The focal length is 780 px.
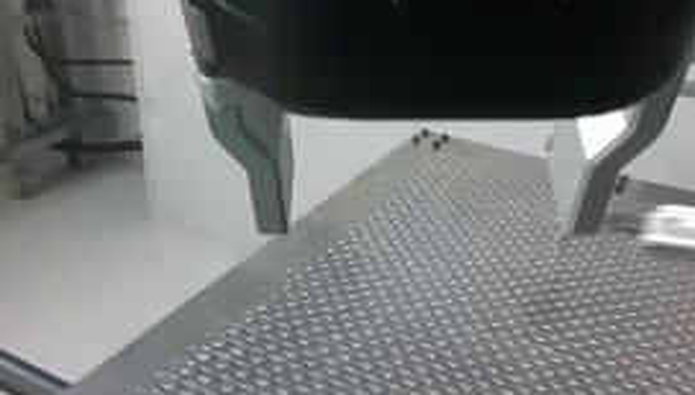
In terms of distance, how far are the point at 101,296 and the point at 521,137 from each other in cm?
114.9

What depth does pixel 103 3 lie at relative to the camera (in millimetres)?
2279

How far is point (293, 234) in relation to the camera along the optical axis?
81.5cm

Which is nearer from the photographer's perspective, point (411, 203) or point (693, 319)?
point (693, 319)

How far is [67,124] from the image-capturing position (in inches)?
97.24

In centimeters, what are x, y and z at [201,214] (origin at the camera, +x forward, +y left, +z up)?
(215.8, 40.2, -4.6)

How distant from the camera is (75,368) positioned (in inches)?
67.46

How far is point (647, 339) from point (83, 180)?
213.7 cm

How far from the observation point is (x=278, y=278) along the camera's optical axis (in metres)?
0.744

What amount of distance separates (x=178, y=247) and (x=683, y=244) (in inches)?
71.49

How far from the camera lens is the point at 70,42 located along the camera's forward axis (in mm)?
2398

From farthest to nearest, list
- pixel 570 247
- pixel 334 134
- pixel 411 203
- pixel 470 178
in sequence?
pixel 334 134, pixel 470 178, pixel 411 203, pixel 570 247

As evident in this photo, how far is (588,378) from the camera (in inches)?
24.76

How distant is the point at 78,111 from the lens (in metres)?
2.494

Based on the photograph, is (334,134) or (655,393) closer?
(655,393)

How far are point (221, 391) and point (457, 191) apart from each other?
1.367 ft

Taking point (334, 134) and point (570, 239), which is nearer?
point (570, 239)

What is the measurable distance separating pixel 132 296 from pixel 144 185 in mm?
600

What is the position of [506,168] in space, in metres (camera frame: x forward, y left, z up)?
(0.975, -0.200, 0.037)

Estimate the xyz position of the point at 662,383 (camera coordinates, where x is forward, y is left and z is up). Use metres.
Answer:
(0.624, -0.253, -0.149)

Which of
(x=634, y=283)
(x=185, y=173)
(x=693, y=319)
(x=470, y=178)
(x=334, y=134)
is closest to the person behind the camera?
(x=693, y=319)

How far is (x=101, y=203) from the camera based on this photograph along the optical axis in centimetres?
236.6

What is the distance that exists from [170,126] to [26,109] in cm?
64.8
